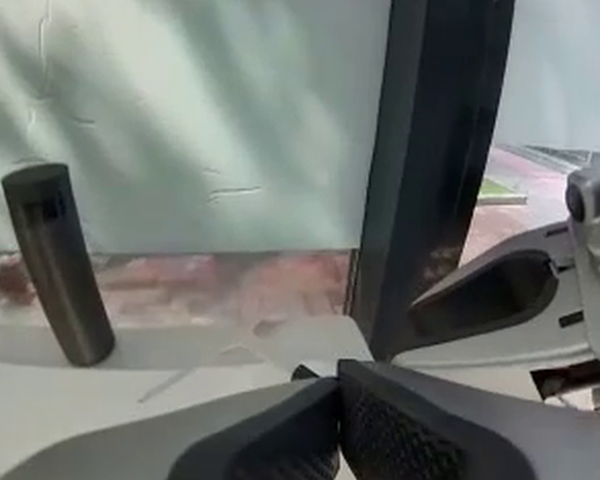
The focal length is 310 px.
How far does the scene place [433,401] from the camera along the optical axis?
7.6 centimetres

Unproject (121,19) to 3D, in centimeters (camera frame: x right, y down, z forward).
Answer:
(-22.5, -26.2, 30.3)

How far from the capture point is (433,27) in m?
0.287

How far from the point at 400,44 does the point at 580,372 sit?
39.1cm

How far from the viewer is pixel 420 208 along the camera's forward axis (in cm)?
40.0

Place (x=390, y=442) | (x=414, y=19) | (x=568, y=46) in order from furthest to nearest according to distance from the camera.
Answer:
(x=568, y=46), (x=414, y=19), (x=390, y=442)

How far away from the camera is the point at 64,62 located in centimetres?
31.3

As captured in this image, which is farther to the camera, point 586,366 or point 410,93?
point 410,93

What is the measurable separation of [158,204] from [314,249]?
0.246 meters

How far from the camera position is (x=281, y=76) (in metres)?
0.370

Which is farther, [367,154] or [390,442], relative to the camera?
[367,154]

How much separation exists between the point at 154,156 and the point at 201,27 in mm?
177

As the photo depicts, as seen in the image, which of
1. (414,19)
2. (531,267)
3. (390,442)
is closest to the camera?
(390,442)

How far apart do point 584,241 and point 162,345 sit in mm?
413

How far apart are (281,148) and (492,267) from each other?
0.326 meters

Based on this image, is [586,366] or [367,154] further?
[367,154]

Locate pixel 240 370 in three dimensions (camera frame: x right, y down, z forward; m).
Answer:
(-0.070, 0.149, 0.344)

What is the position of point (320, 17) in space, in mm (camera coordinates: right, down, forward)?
(20, -283, 338)

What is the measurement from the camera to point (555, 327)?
0.310 feet

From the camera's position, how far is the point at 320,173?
0.442 meters

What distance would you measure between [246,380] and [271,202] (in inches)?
9.56

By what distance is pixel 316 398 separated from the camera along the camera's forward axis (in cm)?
9.3

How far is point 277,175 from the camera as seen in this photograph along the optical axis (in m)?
0.433
